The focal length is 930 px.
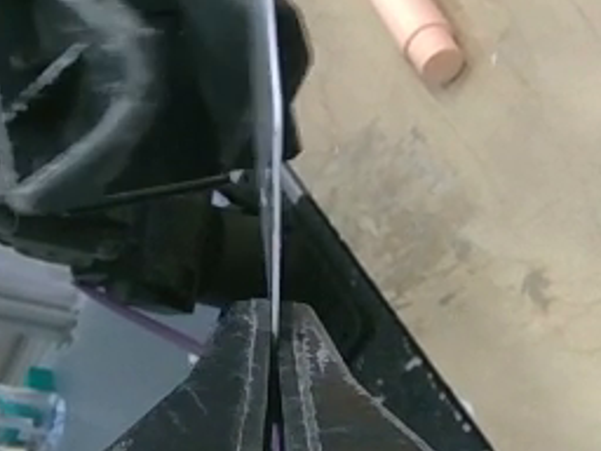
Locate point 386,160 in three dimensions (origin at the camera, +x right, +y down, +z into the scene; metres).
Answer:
(0.051, -0.039, 0.554)

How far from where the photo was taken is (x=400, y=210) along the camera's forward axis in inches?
20.95

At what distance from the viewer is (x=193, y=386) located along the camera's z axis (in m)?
0.105

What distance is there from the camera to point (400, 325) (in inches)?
20.05

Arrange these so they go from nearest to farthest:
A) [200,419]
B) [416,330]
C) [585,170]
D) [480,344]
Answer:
[200,419] < [585,170] < [480,344] < [416,330]

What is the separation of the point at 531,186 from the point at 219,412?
0.377 metres

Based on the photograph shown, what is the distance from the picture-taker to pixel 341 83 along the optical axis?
61.6cm

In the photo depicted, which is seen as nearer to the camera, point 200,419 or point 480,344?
point 200,419

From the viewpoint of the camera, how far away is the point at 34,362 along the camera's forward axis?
3.060 feet

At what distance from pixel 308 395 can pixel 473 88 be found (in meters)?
0.423

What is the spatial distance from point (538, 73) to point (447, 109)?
0.215 ft

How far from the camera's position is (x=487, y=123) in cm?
48.8

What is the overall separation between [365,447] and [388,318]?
1.416 feet

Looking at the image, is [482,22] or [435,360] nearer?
[435,360]

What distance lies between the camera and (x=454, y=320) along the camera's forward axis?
474 millimetres

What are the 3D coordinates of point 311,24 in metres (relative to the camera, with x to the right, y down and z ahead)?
(0.007, -0.146, 0.669)

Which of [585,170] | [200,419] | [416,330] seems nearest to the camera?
[200,419]

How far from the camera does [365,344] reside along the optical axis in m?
0.524

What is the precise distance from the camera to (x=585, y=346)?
1.325 feet

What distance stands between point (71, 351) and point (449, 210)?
500 mm

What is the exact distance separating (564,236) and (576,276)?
21 mm

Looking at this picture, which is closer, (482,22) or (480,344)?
(480,344)

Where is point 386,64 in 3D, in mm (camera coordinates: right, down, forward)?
(53, -101, 578)
